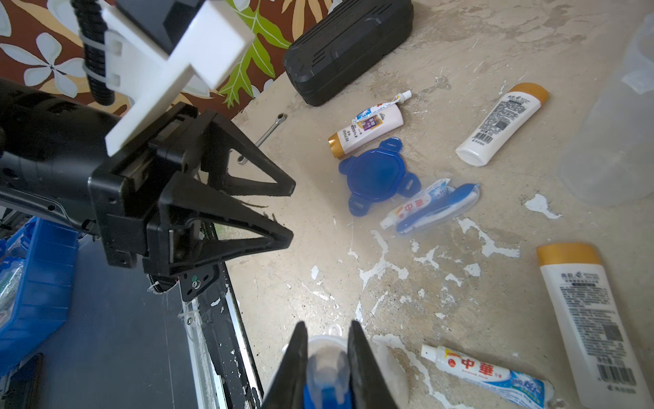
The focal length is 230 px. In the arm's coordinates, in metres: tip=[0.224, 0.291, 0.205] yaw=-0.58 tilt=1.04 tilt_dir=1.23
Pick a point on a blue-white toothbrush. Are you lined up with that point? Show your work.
Blue-white toothbrush: at (439, 210)
Where the gripper would land if lowered straight down: (392, 344)
Gap right in the picture ≈ 0.076 m
Gap up in the picture ≈ 0.130 m
Picture right, in the arm's axes = (cos(yaw), sin(yaw)) = (cos(-0.58), sin(-0.58)) = (0.836, -0.548)
Picture up, in the arm's axes = (-sin(yaw), cos(yaw)) = (0.548, 0.836)
Move = gap right × picture right + gap up × picture up = 0.076 × (0.836, -0.548) + 0.130 × (0.548, 0.836) = (0.135, 0.067) m
Target = tip + move = (0.224, 0.291) + (0.135, 0.067) = (0.359, 0.358) m
Length of the move = √(0.135² + 0.067²) = 0.151 m
Lined up (within 0.02 m)? 0.151 ≥ 0.02, so no
